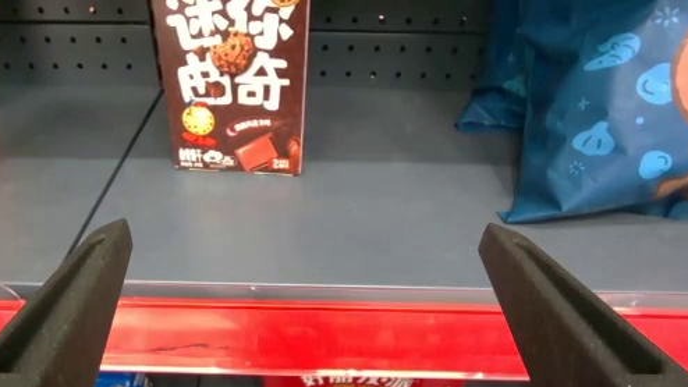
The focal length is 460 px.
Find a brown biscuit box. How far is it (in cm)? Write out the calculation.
Position in the image: (230, 41)
Edges: (165, 87), (304, 87)
Span in pixels = 304 - 165 = 139 px
True span ≈ 9.1 cm
Distance from the camera = focal length · true span / span in pixels = 460 · 9.1 / 139 = 30.1 cm
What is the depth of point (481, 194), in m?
0.313
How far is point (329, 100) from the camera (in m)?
0.435
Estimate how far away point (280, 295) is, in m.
0.236
